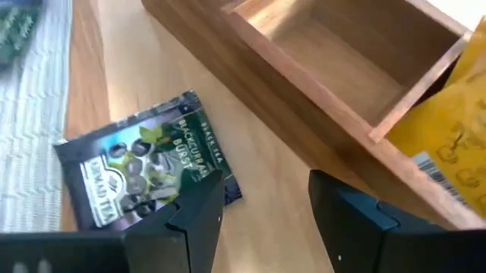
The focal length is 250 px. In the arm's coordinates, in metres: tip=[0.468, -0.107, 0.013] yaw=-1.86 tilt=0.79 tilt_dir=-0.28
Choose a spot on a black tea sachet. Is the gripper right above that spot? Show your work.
Black tea sachet: pixel (145, 171)
Spot straight below the gripper: (268, 187)
Offset right in the image ≈ -0.062 m
Offset up in the image ≈ 0.008 m
Image right, in the arm's axes = (cos(yaw), sin(yaw)) = (cos(-1.86), sin(-1.86)) = (-0.285, -0.958)
Image up, in the arm's axes = (-sin(yaw), cos(yaw)) = (0.958, -0.285)
Move = offset right × image right + offset up × image up = -0.062 × (-0.285, -0.958) + 0.008 × (0.958, -0.285) = (0.025, 0.057) m
New position = tip + move = (0.468, -0.107) + (0.025, 0.057) = (0.493, -0.050) m
Distance to move = √(0.025² + 0.057²) = 0.062 m
Lined up (within 0.02 m)? 0.062 ≥ 0.02, so no
